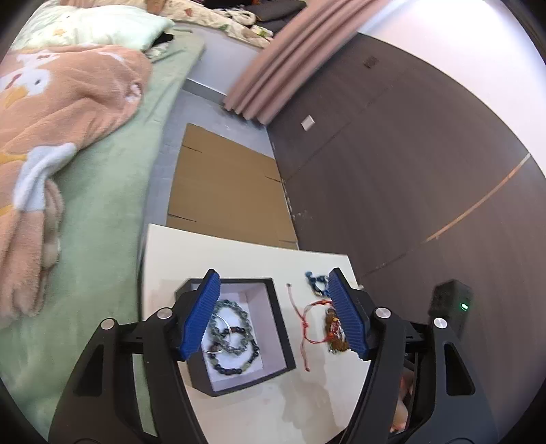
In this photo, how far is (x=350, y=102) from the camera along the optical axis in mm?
1034

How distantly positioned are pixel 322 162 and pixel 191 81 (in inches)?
45.08

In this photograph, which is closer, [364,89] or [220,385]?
[220,385]

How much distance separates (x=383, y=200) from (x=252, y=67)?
3.888ft

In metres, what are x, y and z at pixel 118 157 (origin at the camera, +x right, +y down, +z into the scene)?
(-0.240, -0.096, 0.252)

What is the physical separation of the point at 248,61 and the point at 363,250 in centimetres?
146.0

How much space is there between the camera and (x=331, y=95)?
3.836 ft

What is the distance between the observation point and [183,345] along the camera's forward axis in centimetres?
6.2

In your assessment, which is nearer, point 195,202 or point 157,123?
point 157,123

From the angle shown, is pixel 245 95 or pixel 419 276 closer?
pixel 419 276

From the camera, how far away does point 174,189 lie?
0.825 metres

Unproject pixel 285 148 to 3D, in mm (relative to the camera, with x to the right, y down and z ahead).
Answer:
(86, -504, 1438)

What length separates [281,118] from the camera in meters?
1.582

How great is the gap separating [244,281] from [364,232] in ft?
2.466

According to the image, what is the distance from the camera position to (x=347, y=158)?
99.5 cm

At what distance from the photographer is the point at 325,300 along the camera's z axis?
0.371 m

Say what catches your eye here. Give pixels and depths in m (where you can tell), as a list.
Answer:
- red cord bracelet (306,325)
- box (283,342): 0.213 m

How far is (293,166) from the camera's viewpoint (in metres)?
1.322
